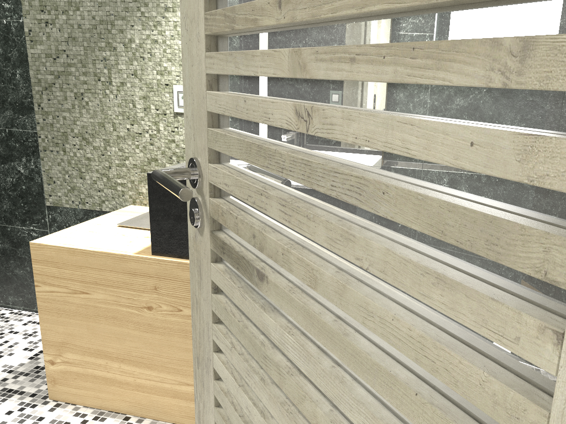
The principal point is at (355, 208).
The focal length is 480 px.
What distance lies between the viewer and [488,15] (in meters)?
0.38

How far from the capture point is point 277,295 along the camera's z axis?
2.33 feet

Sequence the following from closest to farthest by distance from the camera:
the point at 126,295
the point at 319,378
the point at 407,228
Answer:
the point at 407,228, the point at 319,378, the point at 126,295

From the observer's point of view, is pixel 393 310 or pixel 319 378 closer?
pixel 393 310

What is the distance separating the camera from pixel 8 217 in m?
2.72

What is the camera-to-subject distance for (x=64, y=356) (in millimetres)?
2038

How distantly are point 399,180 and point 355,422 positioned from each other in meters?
0.30

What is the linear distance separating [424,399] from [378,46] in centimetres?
34

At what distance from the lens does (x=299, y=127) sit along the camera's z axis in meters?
0.60

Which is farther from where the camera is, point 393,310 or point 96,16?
point 96,16

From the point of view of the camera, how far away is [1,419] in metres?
1.98

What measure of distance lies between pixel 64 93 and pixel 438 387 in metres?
2.64

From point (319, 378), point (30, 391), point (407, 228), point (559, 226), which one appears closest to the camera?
point (559, 226)

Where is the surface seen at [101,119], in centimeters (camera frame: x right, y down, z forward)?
(-129, -45, 245)

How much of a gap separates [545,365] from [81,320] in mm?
2082

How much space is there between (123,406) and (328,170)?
196cm

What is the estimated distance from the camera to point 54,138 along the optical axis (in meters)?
2.54

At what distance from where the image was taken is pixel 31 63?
246 cm

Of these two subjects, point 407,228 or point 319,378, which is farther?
point 319,378

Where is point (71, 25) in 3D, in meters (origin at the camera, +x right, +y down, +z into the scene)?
(-1.39, -0.90, 2.36)

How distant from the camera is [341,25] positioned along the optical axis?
1.78 ft

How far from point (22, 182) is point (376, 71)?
9.34 feet

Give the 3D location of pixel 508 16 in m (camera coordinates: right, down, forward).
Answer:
(0.12, -0.15, 0.37)
